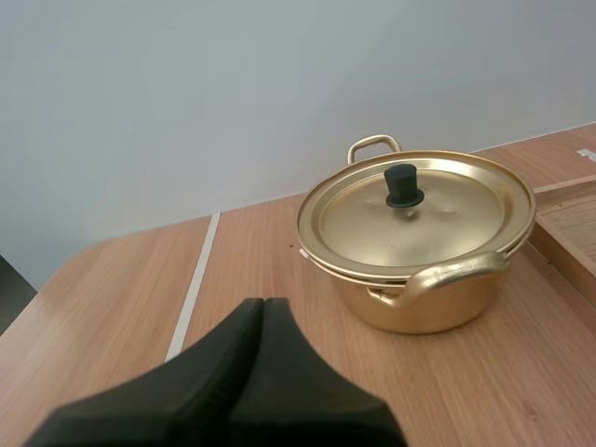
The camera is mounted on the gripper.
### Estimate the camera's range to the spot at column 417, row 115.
441 millimeters.

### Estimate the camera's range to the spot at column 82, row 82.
401 millimeters.

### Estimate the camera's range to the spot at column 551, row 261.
281 millimeters.

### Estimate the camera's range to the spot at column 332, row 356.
263 millimeters.

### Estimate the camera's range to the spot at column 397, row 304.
215 millimeters.

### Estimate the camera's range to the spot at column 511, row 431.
195 millimeters.

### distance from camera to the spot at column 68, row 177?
465 millimeters.

